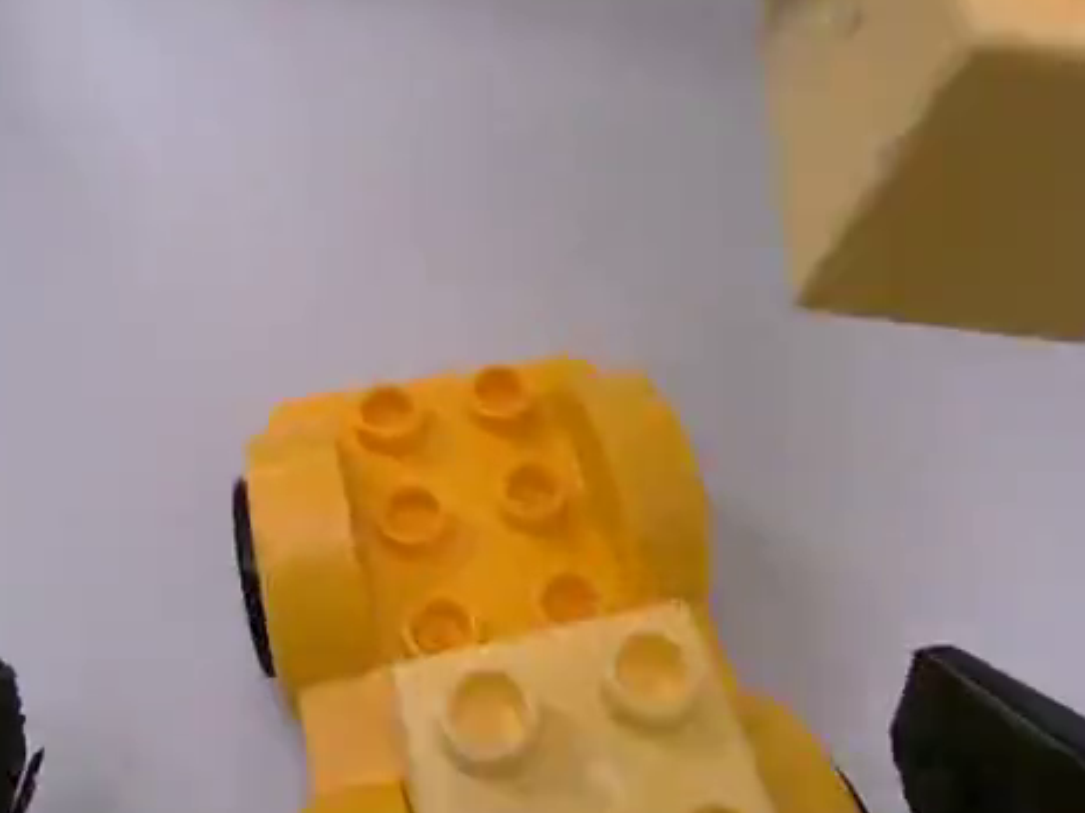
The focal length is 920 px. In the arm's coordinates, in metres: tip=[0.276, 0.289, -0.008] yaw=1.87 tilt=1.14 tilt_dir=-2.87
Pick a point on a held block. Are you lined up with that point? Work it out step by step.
Held block: pixel (1016, 171)
Where the gripper would land if lowered vertically: (465, 706)
Error right in the picture: about 0.021 m
Error up in the picture: about 0.001 m
Picture right, in the arm's axes = (cos(yaw), sin(yaw)) = (cos(1.87), sin(1.87)) = (-0.295, 0.956)
Picture up, in the arm's axes = (-sin(yaw), cos(yaw)) = (-0.956, -0.295)
Move = error right * picture right + error up * picture up = 0.021 * (-0.295, 0.956) + 0.001 * (-0.956, -0.295) = (-0.007, 0.020) m
New position = tip + move = (0.276, 0.289) + (-0.007, 0.020) = (0.269, 0.309) m
Length of the move = sqrt((-0.007)^2 + 0.020^2) = 0.021 m
Lined up (within 0.02 m)? 0.021 >= 0.02, so no
